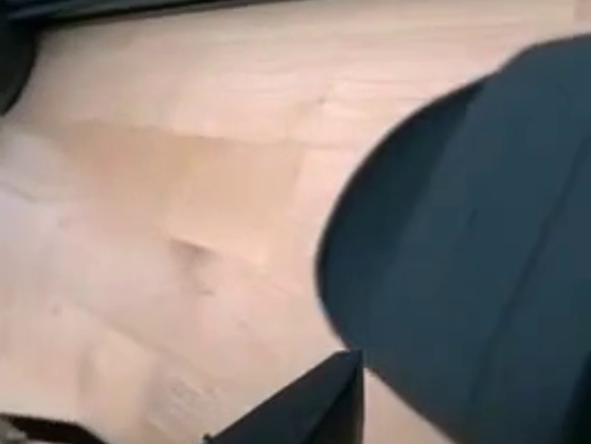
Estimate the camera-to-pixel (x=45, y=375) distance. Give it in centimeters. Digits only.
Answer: 39.4
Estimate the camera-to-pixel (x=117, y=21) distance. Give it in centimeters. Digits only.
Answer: 48.1
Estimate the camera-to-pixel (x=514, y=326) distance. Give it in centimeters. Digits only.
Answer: 11.6
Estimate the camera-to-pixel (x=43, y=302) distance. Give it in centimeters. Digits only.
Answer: 42.4
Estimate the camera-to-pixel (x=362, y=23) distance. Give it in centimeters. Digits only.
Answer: 28.1
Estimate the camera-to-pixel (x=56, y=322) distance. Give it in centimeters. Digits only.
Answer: 40.3
